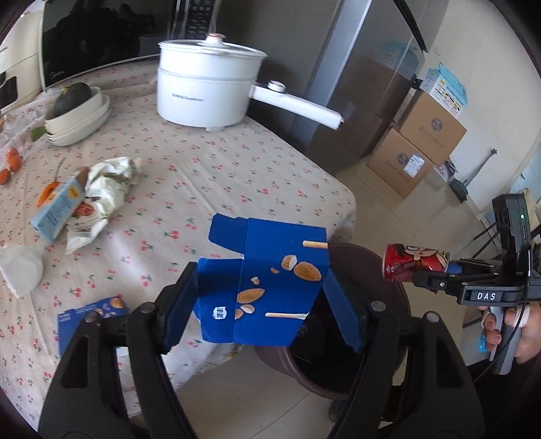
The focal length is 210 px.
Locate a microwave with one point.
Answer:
[101, 40]

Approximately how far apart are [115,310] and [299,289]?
0.556ft

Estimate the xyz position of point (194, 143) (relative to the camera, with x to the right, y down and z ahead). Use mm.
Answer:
(-125, -129, 360)

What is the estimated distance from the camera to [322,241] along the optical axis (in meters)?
0.118

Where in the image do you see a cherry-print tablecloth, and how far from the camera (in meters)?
(219, 175), 0.317 meters

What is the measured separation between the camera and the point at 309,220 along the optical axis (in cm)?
30.1

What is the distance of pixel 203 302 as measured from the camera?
0.117 m

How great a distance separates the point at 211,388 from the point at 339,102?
0.782 meters

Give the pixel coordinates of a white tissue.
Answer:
(20, 266)

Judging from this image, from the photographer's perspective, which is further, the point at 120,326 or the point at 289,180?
the point at 289,180

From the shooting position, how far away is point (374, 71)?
44.8 cm

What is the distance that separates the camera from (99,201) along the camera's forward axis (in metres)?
0.200

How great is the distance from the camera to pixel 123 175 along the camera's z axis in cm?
23.1

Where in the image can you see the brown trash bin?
(386, 298)

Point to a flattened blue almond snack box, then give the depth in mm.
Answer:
(267,283), 112 mm

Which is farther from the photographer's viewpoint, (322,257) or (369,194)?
(369,194)

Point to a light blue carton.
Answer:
(57, 209)

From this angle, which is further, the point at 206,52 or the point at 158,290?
the point at 206,52

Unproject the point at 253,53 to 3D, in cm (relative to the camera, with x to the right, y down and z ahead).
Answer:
(-1.5, -29.7, 30.6)

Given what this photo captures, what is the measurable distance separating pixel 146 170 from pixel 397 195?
1.239 m

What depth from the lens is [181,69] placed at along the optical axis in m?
0.286

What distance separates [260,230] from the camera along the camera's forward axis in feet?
0.391

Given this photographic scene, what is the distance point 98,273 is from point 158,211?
113 millimetres
